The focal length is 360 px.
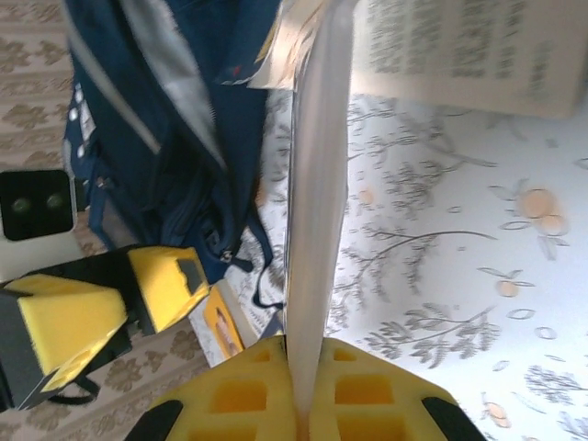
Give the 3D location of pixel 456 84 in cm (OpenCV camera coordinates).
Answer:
(6.8, -5.8, 15.1)

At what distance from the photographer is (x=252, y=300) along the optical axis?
0.423 metres

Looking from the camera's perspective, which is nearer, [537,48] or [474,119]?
[537,48]

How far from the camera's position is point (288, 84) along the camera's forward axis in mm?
244

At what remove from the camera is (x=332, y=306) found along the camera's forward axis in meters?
0.286

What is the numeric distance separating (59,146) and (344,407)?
2.920 feet

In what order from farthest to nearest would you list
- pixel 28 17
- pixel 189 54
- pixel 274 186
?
pixel 28 17 → pixel 274 186 → pixel 189 54

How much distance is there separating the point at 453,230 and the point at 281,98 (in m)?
0.152

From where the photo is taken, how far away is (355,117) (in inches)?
8.05

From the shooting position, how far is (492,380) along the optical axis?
181 mm

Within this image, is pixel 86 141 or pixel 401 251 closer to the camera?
pixel 401 251

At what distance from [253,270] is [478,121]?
29.2cm

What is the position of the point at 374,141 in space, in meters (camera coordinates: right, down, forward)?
(0.043, -0.044, 0.198)

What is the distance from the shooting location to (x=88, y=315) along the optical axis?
156mm

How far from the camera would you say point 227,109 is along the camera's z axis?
250 millimetres

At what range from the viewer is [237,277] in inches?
17.50

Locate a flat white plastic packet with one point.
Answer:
(309,184)

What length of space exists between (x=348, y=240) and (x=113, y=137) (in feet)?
0.831
